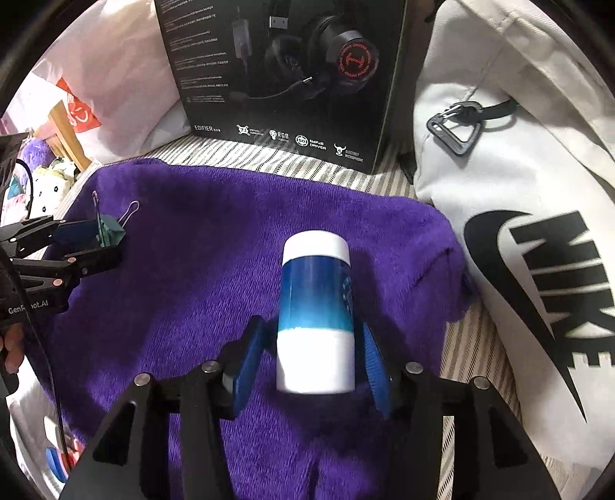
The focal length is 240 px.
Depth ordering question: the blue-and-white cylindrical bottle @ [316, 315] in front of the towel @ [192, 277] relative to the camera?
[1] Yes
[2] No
1
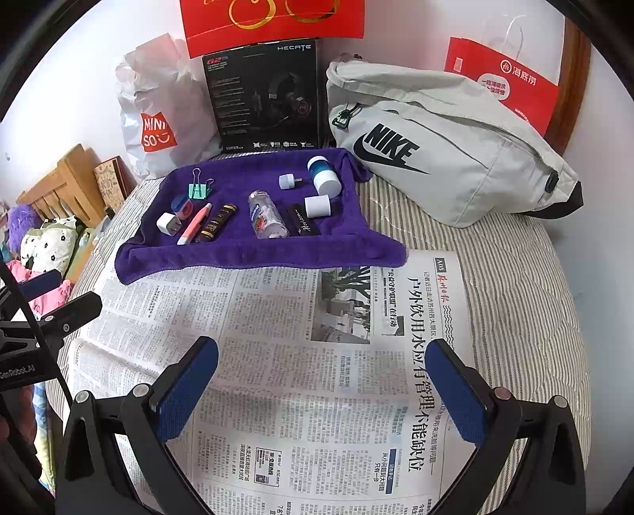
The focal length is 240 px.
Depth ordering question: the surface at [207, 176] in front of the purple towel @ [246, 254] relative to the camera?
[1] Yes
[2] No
2
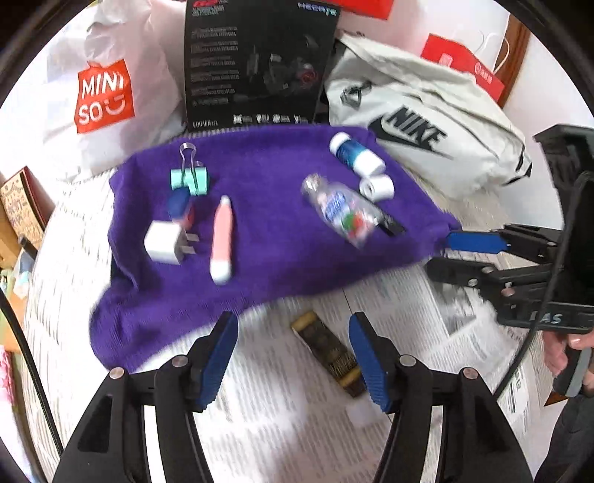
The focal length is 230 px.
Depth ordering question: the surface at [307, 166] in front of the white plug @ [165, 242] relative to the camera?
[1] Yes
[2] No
2
